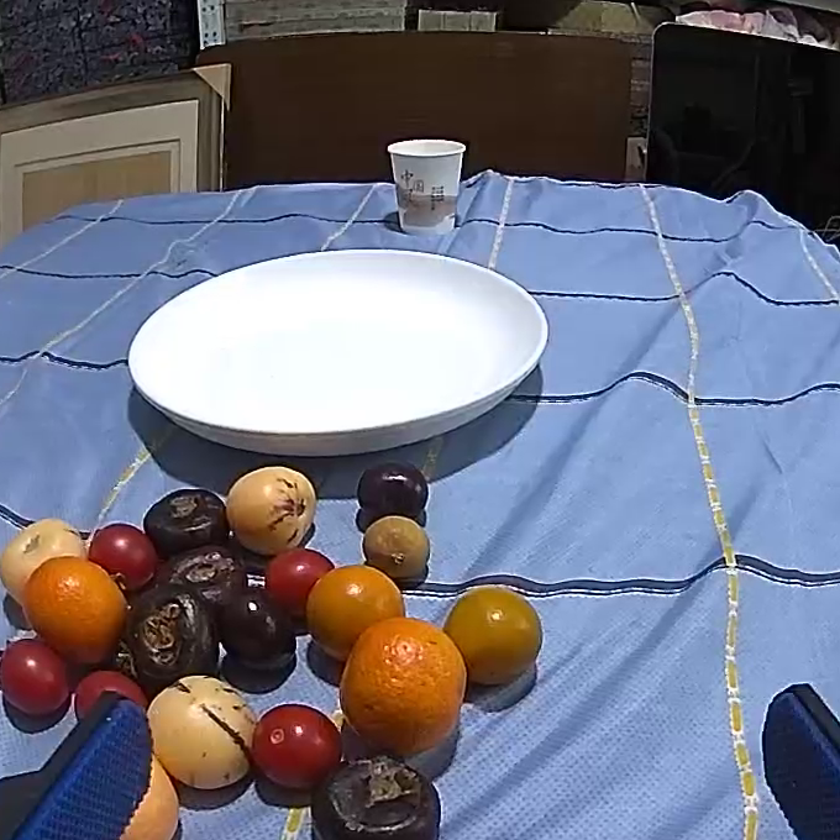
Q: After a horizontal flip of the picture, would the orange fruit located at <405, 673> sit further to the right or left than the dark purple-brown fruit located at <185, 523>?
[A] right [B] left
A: B
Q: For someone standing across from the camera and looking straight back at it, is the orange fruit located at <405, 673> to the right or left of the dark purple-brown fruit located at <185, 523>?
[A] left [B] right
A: A
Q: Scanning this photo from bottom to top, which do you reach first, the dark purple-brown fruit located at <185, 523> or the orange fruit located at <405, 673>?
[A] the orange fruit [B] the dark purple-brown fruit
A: A
